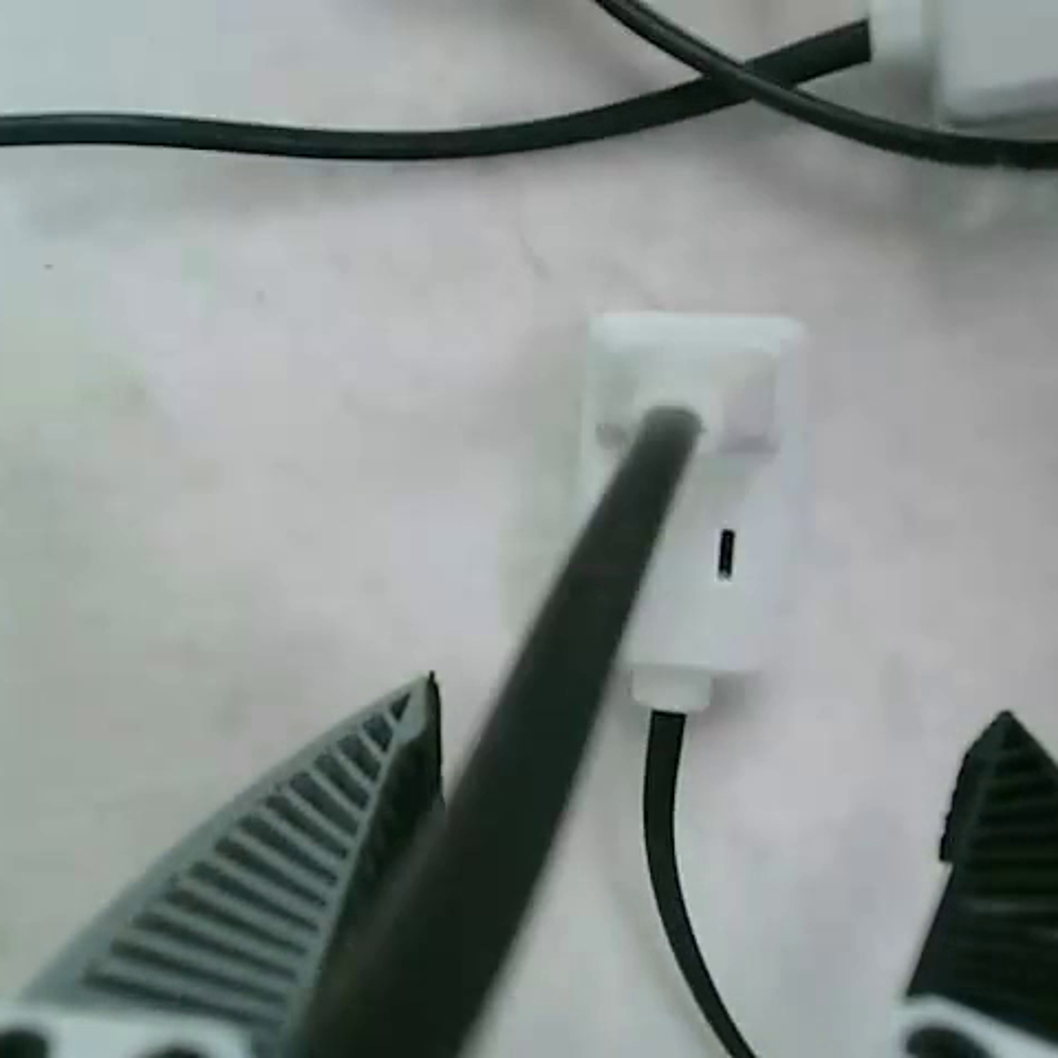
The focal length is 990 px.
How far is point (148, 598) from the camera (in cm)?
17.4
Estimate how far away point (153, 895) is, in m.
0.087
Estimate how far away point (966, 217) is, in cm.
13.9
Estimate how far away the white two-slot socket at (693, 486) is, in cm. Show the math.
Real span ≈ 6.1 cm
Opposite edges: (693, 316), (693, 710)
Span in the image = 710 - 316 = 394 px
Distance = focal length * real span / span in the image = 990 * 6.1 / 394 = 15.3 cm
